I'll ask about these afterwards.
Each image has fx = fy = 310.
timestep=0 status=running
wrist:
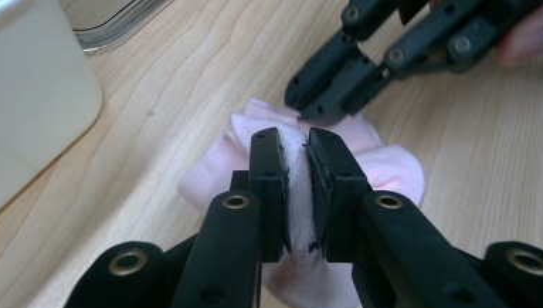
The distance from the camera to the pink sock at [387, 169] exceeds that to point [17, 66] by 3.0 centimeters.
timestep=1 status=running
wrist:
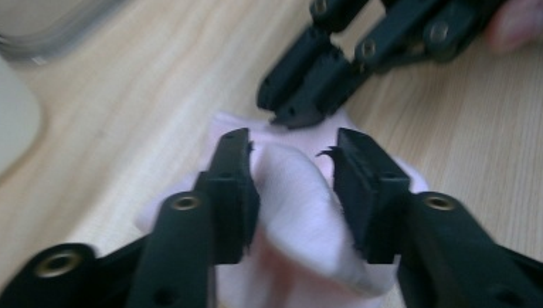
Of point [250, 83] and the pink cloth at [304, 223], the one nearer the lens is the pink cloth at [304, 223].
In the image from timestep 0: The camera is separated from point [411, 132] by 18.1 centimeters.
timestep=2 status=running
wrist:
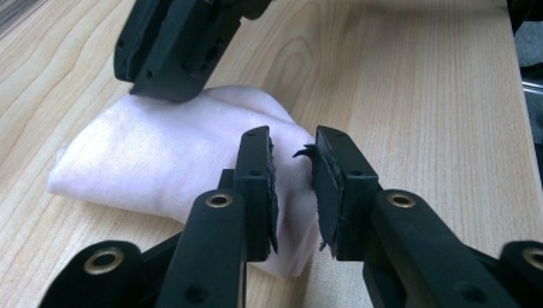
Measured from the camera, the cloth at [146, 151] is 10.2 centimeters away.
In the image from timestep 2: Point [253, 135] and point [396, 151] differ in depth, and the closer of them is point [253, 135].
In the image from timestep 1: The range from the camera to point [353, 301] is 10.6 centimeters.
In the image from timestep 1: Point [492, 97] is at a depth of 16.8 centimeters.
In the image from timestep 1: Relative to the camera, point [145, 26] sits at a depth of 17.9 centimeters.
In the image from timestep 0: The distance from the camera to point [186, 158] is 16.1 centimeters.
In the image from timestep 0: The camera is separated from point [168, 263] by 6.3 centimeters.
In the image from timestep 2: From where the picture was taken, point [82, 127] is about 14.1 centimeters away.
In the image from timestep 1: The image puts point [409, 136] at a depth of 15.3 centimeters.
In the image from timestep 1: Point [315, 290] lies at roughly 10.5 centimeters from the camera.
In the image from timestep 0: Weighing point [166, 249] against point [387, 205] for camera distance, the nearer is point [387, 205].
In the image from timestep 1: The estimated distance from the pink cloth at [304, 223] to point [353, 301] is 4.3 centimeters.
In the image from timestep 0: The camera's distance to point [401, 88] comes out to 19.6 centimeters.
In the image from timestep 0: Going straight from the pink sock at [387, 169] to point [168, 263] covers 10.9 centimeters.
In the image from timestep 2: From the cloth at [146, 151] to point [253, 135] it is 3.7 centimeters.
